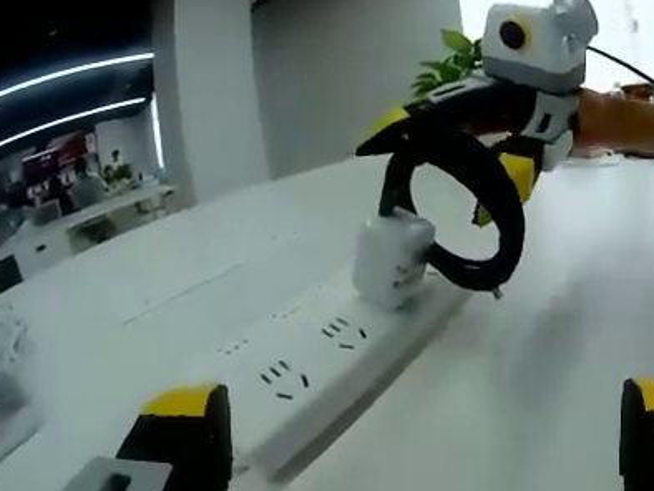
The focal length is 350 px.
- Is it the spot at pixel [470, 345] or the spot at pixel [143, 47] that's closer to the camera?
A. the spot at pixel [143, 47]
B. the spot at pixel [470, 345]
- B
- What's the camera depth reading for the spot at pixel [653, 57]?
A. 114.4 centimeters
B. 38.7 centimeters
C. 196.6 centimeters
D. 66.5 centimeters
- A
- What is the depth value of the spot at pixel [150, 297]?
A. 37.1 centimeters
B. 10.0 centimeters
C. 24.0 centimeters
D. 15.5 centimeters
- A
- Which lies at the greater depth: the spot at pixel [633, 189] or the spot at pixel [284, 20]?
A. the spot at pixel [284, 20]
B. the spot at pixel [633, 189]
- A
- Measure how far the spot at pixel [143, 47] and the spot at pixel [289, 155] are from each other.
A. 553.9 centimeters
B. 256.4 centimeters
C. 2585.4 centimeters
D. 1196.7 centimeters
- B
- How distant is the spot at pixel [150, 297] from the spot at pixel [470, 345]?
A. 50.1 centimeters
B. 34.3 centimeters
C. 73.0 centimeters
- B
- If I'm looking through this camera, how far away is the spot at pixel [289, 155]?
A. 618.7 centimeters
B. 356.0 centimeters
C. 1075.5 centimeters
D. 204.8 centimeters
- B
